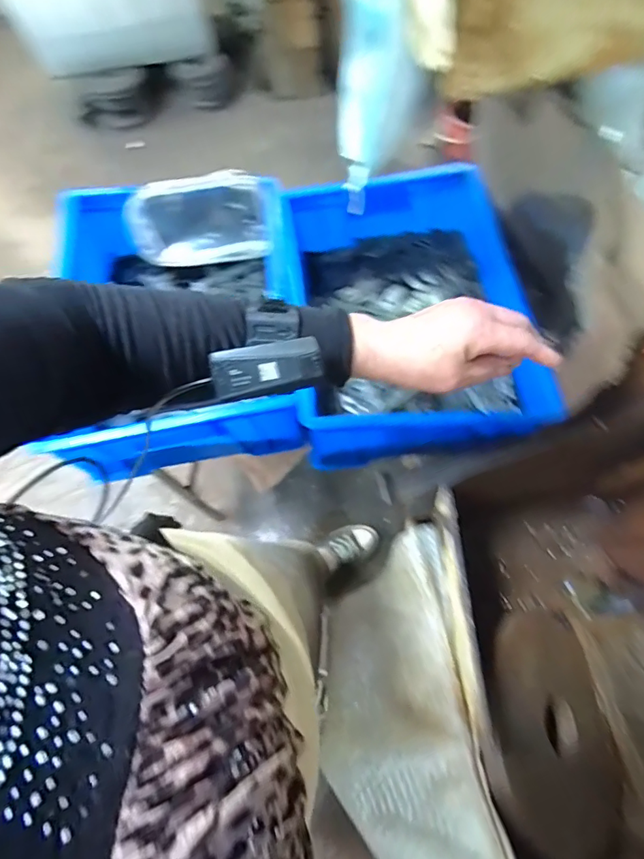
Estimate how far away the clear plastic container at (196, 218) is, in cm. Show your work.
Edges: (125, 224), (265, 205)
Actual size: about 21.2 cm
Apparent size = sqrt((265 - 125)^2 + (224 - 205)^2) = 141 px
Focal length: about 470 px
Depth = focal length * actual size / apparent size = 470 * 21.2 / 141 = 70.7 cm
